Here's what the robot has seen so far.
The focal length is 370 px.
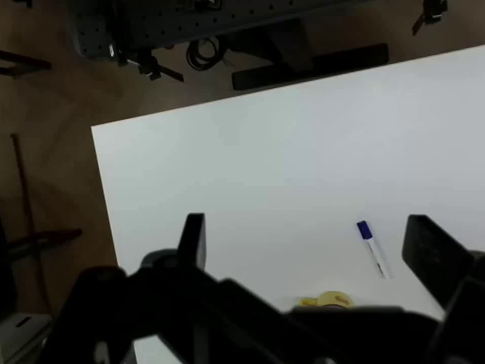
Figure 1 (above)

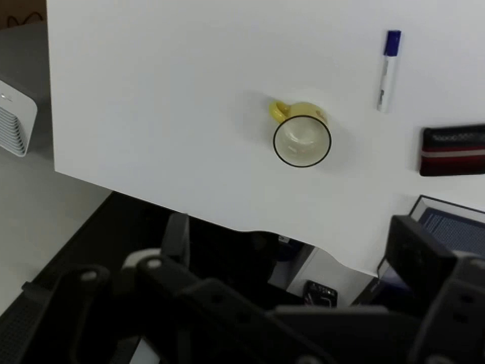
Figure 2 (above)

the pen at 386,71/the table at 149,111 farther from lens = The table
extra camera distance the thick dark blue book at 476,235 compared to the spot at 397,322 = 0.6 m
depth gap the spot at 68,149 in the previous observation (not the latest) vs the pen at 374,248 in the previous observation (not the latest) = 1.1 m
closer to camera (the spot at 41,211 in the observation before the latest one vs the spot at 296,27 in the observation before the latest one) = The spot at 296,27 in the observation before the latest one
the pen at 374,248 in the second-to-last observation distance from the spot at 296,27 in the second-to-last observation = 0.5 m
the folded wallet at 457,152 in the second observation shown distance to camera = 0.7 m
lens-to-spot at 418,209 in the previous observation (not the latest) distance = 0.8 m
